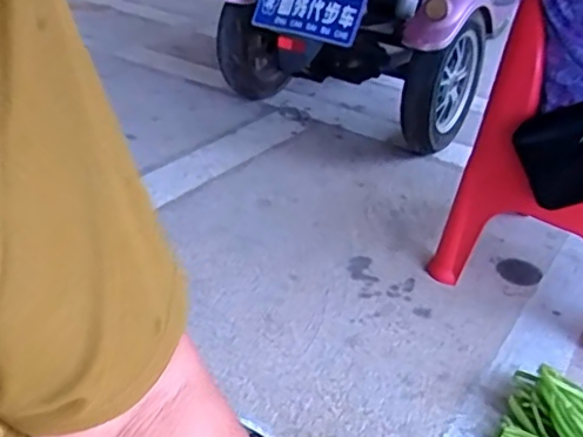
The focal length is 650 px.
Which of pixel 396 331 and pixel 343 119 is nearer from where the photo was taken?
pixel 396 331

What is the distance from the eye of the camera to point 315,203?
1.536 metres

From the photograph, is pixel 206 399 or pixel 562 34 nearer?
pixel 206 399

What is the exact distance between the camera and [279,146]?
1799 millimetres

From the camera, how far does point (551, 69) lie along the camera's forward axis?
1071 millimetres

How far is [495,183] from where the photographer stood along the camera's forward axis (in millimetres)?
1174

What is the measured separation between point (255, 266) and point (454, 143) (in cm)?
82.5

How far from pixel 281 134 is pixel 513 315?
89.2 cm

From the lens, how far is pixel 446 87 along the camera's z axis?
171.7 centimetres

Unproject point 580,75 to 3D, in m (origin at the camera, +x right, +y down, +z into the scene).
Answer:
(0.457, -0.226, 1.021)

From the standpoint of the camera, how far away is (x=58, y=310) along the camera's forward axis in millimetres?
206

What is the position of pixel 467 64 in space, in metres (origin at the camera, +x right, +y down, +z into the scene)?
(0.485, -0.426, 1.788)

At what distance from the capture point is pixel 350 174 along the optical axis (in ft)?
5.518

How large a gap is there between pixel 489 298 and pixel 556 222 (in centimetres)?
24.0

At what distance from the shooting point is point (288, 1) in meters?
1.614

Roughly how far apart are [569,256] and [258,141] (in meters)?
0.868

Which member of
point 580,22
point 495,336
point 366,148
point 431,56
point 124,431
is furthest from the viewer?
point 366,148

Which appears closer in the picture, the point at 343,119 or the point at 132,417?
the point at 132,417

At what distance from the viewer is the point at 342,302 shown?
1.235 meters

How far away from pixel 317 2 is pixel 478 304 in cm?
82.2

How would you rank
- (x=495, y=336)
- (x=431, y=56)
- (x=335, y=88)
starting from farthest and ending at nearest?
(x=335, y=88) > (x=431, y=56) > (x=495, y=336)

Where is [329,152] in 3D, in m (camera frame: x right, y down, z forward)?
(0.106, -0.184, 1.807)

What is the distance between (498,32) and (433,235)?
1513 millimetres
